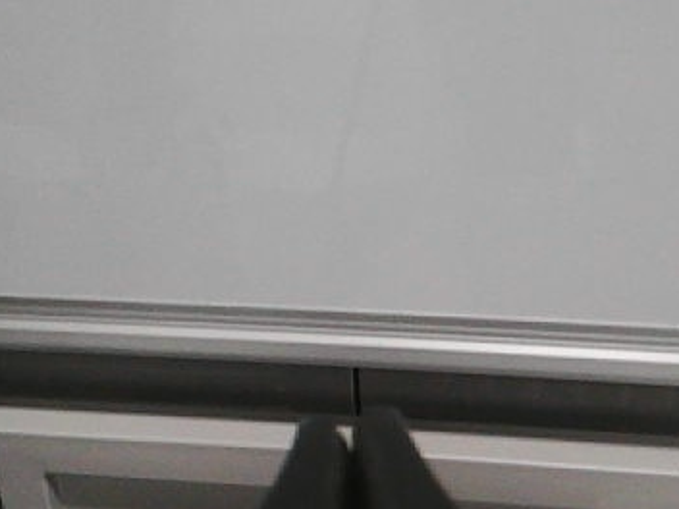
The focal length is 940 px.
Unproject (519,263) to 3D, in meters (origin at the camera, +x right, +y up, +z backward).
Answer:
(0.056, -0.003, -0.293)

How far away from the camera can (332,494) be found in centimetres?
9.2

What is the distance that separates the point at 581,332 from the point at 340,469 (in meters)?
0.218

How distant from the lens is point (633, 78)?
0.261m

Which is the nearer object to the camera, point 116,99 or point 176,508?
point 116,99

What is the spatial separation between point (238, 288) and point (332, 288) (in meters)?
0.032

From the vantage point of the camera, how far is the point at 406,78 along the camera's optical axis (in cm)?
27.0

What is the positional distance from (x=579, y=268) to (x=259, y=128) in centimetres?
10.8

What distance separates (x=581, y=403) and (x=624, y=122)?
104mm

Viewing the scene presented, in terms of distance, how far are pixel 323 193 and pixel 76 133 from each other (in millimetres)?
79

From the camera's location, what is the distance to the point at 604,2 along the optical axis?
252mm

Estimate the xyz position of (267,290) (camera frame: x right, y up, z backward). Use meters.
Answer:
(-0.024, -0.012, -0.311)

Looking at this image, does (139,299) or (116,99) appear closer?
(116,99)

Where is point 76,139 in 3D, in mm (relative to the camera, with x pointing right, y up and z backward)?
(-82, 36, -295)

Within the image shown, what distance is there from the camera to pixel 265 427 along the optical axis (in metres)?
0.344

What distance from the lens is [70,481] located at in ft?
1.207

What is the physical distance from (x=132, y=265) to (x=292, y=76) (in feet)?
0.288

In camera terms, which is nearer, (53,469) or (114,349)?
(114,349)

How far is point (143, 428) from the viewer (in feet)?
1.141

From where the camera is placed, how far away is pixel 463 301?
0.302m

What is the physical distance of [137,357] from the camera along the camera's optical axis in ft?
1.099

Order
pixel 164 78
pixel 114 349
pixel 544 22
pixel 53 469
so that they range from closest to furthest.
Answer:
pixel 544 22, pixel 164 78, pixel 114 349, pixel 53 469

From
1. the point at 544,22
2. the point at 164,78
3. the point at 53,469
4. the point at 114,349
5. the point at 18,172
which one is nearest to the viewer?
the point at 544,22
